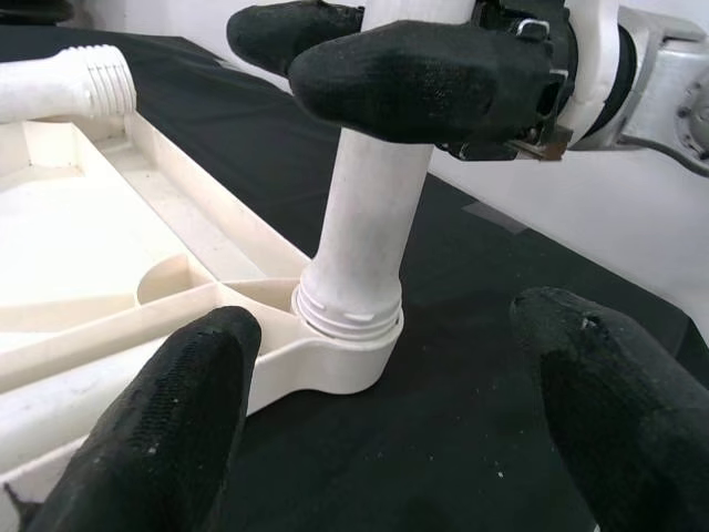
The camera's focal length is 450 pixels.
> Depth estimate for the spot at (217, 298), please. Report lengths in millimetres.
Roughly 215mm.
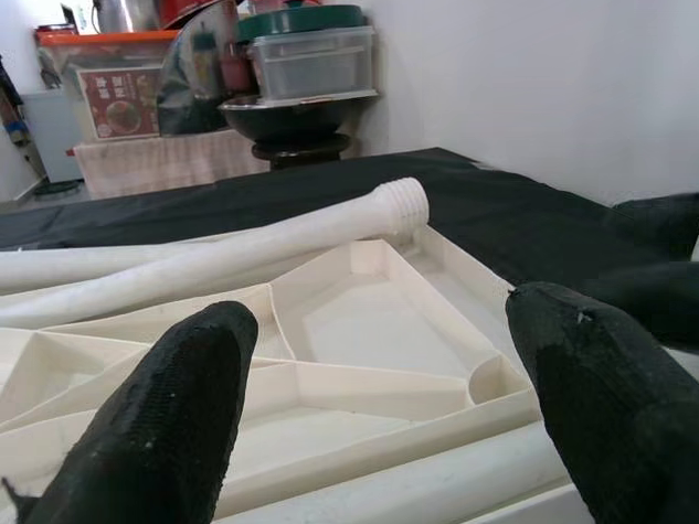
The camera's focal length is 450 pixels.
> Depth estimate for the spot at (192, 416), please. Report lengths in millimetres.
Roughly 69mm.
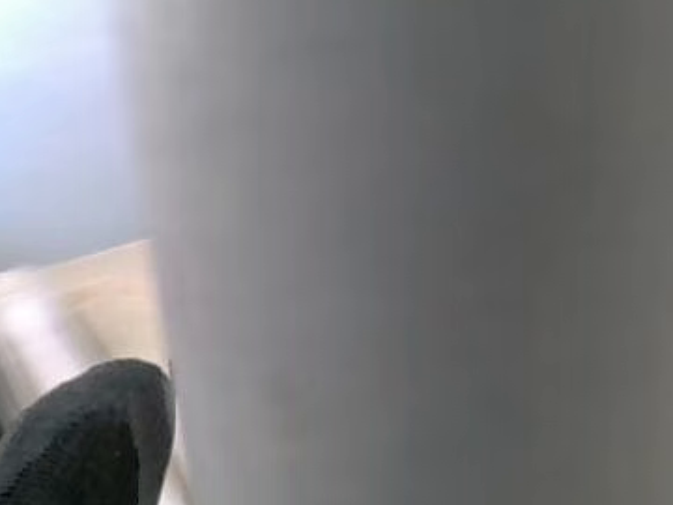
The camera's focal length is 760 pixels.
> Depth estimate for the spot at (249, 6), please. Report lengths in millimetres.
Roughly 39mm.
